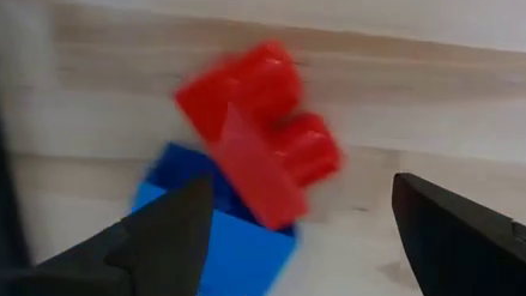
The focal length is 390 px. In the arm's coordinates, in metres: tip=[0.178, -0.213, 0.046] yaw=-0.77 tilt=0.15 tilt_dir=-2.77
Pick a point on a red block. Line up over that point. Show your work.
Red block: at (274, 152)
Where the gripper would land: (304, 134)
Offset right in the image ≈ -0.010 m
Offset up in the image ≈ -0.004 m
Image right, in the arm's axes = (cos(yaw), sin(yaw)) = (cos(-0.77), sin(-0.77)) = (0.718, -0.696)
Image up, in the arm's axes = (-sin(yaw), cos(yaw)) = (0.696, 0.718)
Move = offset right × image right + offset up × image up = -0.010 × (0.718, -0.696) + (-0.004) × (0.696, 0.718) = (-0.010, 0.004) m
New position = tip + move = (0.178, -0.213) + (-0.010, 0.004) = (0.168, -0.209) m
Length of the move = √((-0.010)² + 0.004²) = 0.011 m
Lined up before the move (within 0.02 m)? 0.011 < 0.02, so yes
